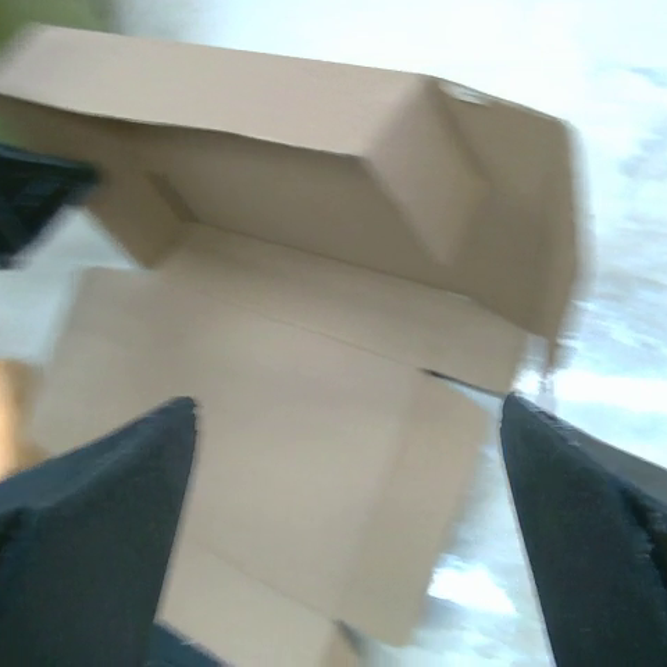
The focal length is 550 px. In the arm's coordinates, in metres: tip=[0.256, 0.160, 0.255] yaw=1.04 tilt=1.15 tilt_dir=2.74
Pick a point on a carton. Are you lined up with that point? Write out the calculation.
Carton: pixel (350, 229)
Where the gripper would land if lowered straight down: (445, 453)
Offset right in the image ≈ -0.049 m
Offset up in the image ≈ 0.143 m
Image right, in the arm's axes = (cos(yaw), sin(yaw)) = (cos(1.04), sin(1.04)) = (0.506, 0.862)
Image up, in the arm's axes = (-sin(yaw), cos(yaw)) = (-0.862, 0.506)
Move = offset right * image right + offset up * image up = -0.049 * (0.506, 0.862) + 0.143 * (-0.862, 0.506) = (-0.148, 0.030) m
Goal = tip + move = (0.256, 0.160) + (-0.148, 0.030) = (0.108, 0.190) m
Length of the move = sqrt((-0.148)^2 + 0.030^2) = 0.151 m
Lined up (within 0.02 m)? 0.151 >= 0.02, so no
